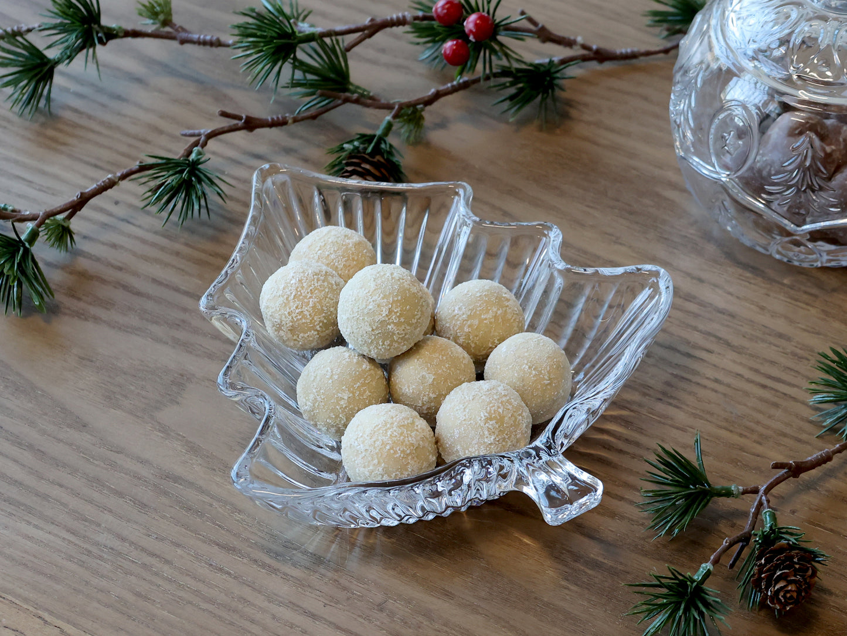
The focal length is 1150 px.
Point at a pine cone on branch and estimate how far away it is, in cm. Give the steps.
Location: (367, 159)
Edge pixels: (327, 151), (401, 163)
Size in pixels = √((401 - 327)² + (163 - 151)²) = 75 px
Actual size ≈ 2.7 cm
Depth = focal length · actual size / size in pixels = 1150 · 2.7 / 75 = 41.4 cm
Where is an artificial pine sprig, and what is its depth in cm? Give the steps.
Location: (679, 490)
Edge pixels: (656, 537), (698, 432)
Size in pixels = √((698 - 656)² + (537 - 432)²) = 113 px
Actual size ≈ 3.2 cm
Depth = focal length · actual size / size in pixels = 1150 · 3.2 / 113 = 32.6 cm
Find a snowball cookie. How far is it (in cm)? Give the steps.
Location: (384, 310)
Edge pixels: (349, 344), (417, 279)
Size in pixels = √((417 - 349)² + (344 - 279)²) = 94 px
Actual size ≈ 2.7 cm
Depth = focal length · actual size / size in pixels = 1150 · 2.7 / 94 = 33.0 cm
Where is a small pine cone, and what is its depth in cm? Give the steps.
Location: (784, 576)
Edge pixels: (772, 607), (796, 546)
Size in pixels = √((796 - 772)² + (607 - 546)²) = 66 px
Actual size ≈ 1.8 cm
Depth = focal length · actual size / size in pixels = 1150 · 1.8 / 66 = 31.4 cm
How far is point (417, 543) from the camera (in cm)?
33.0
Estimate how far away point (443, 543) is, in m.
0.329
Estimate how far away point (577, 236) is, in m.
0.406
